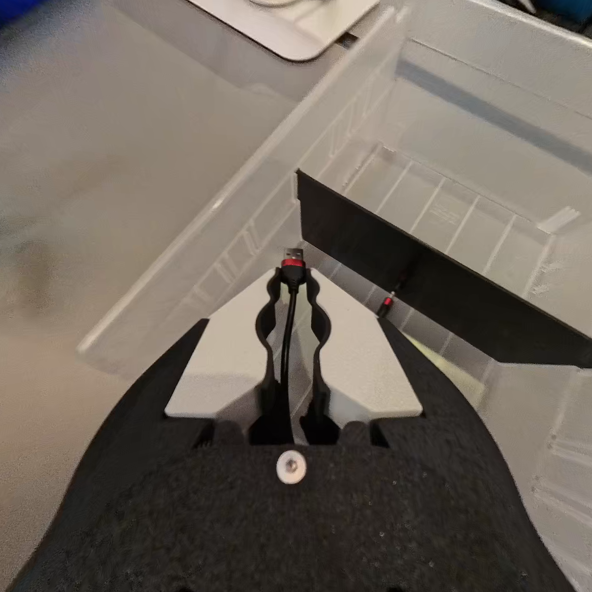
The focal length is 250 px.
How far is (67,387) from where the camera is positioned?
0.185 meters

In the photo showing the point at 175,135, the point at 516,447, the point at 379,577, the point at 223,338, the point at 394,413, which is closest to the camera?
the point at 379,577

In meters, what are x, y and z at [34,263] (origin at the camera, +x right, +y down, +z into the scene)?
(-0.222, -0.028, 0.211)

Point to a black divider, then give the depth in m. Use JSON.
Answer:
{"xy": [416, 272], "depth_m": 0.159}

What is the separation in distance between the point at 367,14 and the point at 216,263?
38.3cm

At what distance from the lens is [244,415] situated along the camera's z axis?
0.070 meters

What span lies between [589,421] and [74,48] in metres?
0.545

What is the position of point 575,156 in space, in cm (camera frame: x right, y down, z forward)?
(19.6, -9.7, 17.4)

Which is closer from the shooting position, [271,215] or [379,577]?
[379,577]

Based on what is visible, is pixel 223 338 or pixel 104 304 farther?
pixel 104 304

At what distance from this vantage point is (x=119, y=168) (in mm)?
237

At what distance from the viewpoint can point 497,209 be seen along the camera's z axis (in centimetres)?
22.6

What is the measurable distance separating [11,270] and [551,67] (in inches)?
16.31

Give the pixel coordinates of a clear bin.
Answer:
(416, 134)

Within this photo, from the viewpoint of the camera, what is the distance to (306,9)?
11.57 inches

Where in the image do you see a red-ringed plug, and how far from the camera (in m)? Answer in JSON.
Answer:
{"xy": [292, 258], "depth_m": 0.143}

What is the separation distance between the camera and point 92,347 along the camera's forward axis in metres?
0.095

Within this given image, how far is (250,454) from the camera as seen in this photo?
0.169 feet

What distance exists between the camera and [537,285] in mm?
204

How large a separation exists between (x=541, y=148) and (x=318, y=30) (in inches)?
10.58
